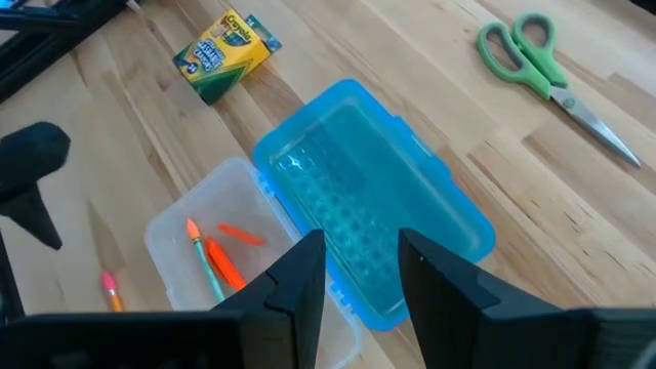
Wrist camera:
Suppose a caption reads 'the lid at (359,179) appears on the right side of the orange-red pen at (223,267)'. Is the caption correct? Yes.
Seen from behind a backlit sign showing this photo, does the lid at (359,179) appear to the right or left of the orange-red pen at (223,267)? Left.
